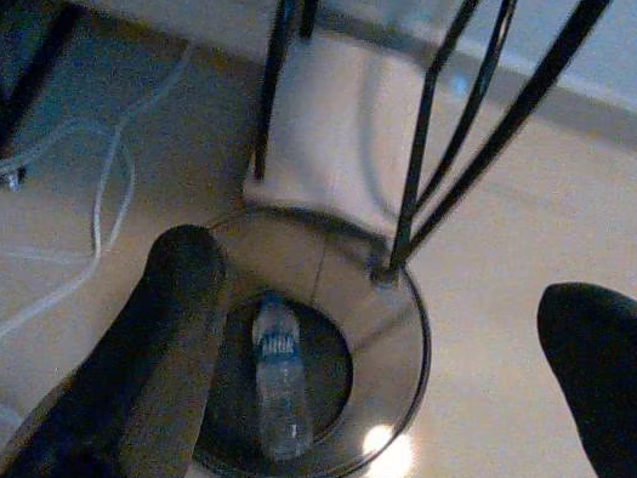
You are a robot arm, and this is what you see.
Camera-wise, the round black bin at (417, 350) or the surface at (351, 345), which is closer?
the round black bin at (417, 350)

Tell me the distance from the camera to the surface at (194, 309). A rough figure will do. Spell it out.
eight centimetres

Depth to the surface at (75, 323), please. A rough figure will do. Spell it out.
sixty-six centimetres

